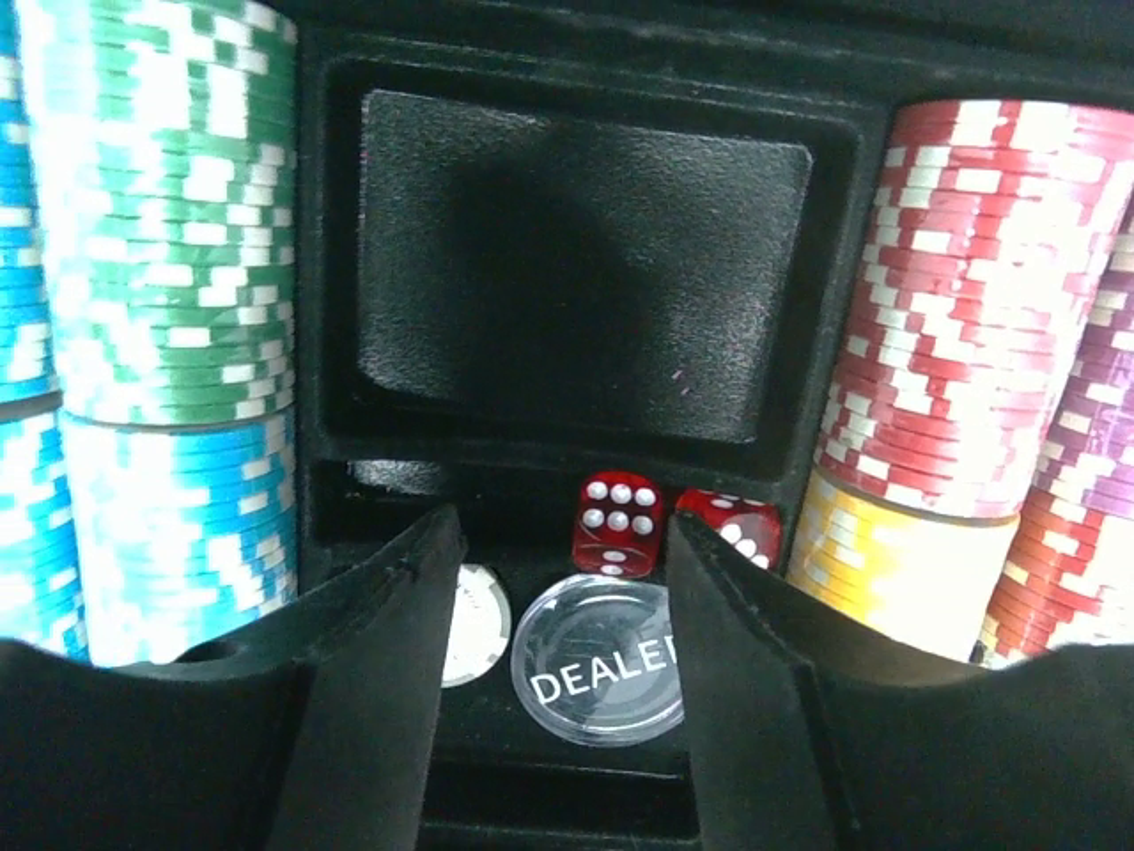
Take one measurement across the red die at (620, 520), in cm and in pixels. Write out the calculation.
Physical size ~ 2.2 cm
Endpoints: (612, 575), (628, 472)
Apparent size = sqrt((628 - 612)**2 + (575 - 472)**2) = 104 px
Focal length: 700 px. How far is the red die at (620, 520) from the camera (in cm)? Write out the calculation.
Distance = focal length * physical size / apparent size = 700 * 2.2 / 104 = 14.8 cm
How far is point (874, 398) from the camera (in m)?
0.126
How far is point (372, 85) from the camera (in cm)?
13.1
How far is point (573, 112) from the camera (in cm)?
13.4
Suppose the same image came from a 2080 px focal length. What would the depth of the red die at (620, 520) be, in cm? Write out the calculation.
Distance = focal length * physical size / apparent size = 2080 * 2.2 / 104 = 44.0 cm
